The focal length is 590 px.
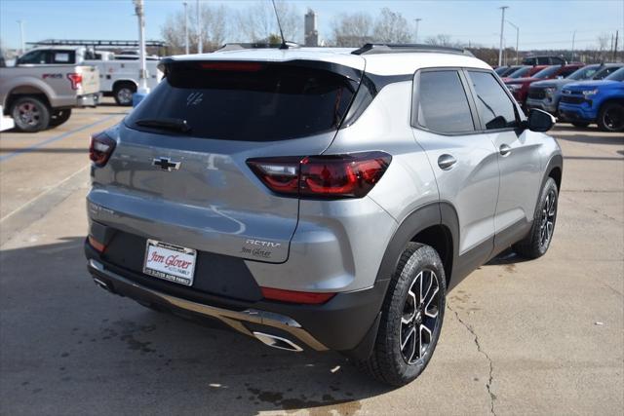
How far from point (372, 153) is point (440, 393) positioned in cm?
141

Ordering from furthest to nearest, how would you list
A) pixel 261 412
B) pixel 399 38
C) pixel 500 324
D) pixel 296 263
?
pixel 399 38 > pixel 500 324 > pixel 261 412 > pixel 296 263

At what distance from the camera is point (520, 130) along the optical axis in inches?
175

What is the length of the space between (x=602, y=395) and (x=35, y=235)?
5106mm

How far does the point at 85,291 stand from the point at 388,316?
103 inches

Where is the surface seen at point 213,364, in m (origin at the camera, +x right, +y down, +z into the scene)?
(-0.58, 0.92, 3.46)

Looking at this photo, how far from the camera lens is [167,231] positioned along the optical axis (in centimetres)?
283

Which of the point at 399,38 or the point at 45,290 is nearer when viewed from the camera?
the point at 45,290

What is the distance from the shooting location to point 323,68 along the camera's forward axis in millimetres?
2738

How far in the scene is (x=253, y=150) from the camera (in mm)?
2643

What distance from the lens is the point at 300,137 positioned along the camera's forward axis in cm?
264

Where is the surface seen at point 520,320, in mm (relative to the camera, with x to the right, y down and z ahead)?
(1446, 779, 4102)

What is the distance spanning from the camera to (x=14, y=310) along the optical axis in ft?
13.5

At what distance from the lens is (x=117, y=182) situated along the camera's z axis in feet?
10.2

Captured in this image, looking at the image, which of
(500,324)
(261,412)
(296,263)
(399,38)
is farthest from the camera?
(399,38)

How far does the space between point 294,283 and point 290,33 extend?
114 feet

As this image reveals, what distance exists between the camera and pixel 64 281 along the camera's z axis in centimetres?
467

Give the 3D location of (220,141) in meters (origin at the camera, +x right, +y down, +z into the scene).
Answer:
(-0.42, -0.31, 2.75)

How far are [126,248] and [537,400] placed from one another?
230 centimetres

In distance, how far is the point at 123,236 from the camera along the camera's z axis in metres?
3.07

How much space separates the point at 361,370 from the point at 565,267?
114 inches

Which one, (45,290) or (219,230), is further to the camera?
(45,290)

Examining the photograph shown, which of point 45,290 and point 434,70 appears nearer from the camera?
point 434,70
